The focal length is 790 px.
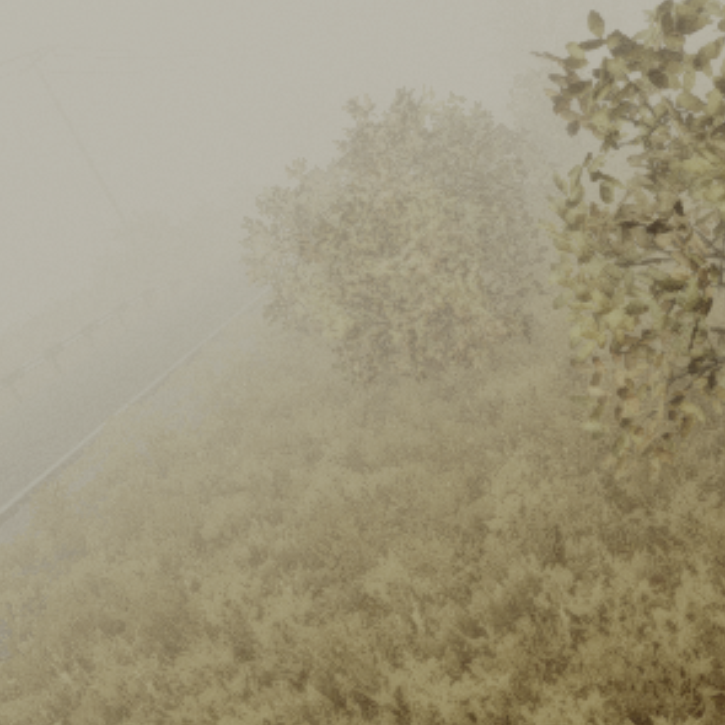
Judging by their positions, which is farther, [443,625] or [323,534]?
[323,534]

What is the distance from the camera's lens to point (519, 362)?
9.54m

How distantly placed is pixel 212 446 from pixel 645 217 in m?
8.81

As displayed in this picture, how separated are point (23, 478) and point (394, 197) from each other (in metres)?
9.03

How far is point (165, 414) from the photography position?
50.1 ft

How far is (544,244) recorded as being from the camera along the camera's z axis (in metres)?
13.8

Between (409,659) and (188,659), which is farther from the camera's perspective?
(188,659)

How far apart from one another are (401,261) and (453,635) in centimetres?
509

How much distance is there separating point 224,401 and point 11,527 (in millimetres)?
4116

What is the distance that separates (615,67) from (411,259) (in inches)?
192

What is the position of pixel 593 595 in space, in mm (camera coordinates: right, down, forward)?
(1446, 1476, 4907)

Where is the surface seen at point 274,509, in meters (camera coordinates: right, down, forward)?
(-1.04, 1.74, 9.11)

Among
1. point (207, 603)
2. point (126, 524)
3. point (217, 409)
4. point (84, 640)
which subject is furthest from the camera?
point (217, 409)

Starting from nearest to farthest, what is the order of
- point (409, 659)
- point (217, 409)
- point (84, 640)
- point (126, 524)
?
point (409, 659) → point (84, 640) → point (126, 524) → point (217, 409)

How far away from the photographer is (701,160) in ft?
13.1

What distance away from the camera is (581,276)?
577cm

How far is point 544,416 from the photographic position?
7.83m

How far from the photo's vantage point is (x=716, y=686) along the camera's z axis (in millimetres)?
4570

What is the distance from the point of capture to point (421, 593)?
19.8 ft

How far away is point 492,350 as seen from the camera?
10039 millimetres

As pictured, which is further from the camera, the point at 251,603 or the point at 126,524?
the point at 126,524

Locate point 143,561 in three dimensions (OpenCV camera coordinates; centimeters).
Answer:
(-228, 208, 806)
